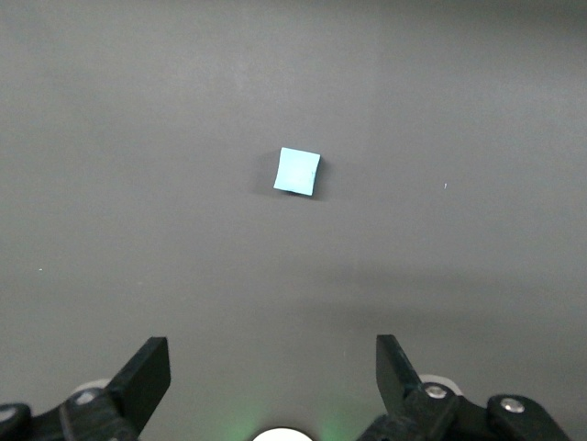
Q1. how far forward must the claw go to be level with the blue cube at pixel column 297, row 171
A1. ~0.39 m

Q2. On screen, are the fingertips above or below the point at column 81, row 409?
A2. above

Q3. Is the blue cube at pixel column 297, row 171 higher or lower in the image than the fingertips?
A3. higher

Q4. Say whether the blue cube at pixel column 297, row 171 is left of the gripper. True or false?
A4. false

